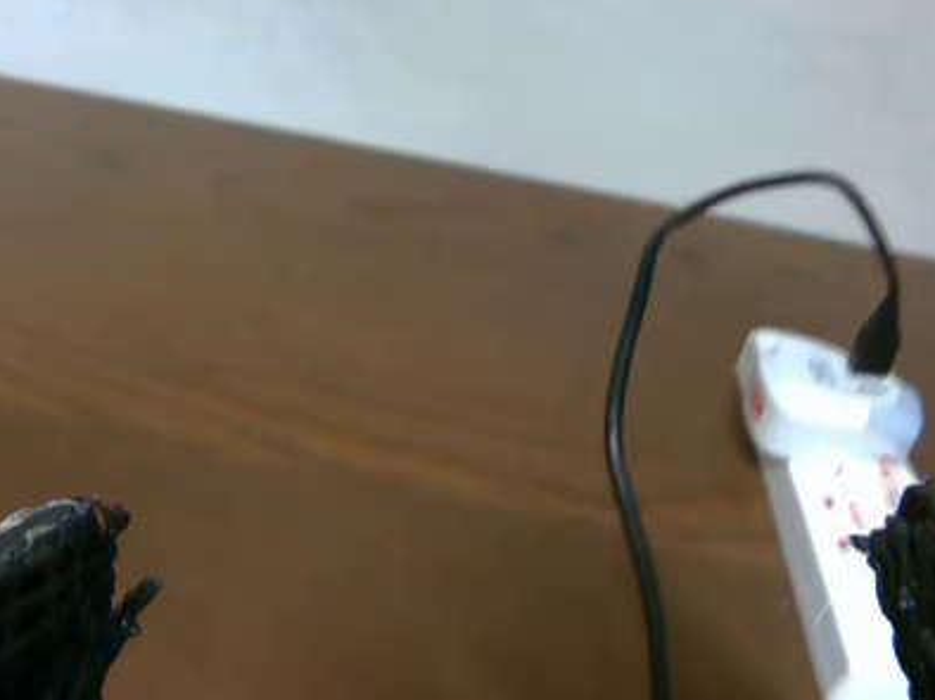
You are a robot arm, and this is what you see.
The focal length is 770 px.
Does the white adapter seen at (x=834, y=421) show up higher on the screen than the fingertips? Yes
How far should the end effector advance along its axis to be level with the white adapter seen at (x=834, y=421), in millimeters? 204 mm
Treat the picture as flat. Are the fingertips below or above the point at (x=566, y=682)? Above
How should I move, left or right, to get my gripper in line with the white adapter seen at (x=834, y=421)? Right
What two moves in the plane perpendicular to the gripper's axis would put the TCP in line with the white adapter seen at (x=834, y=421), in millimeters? 149 mm right, then 117 mm down
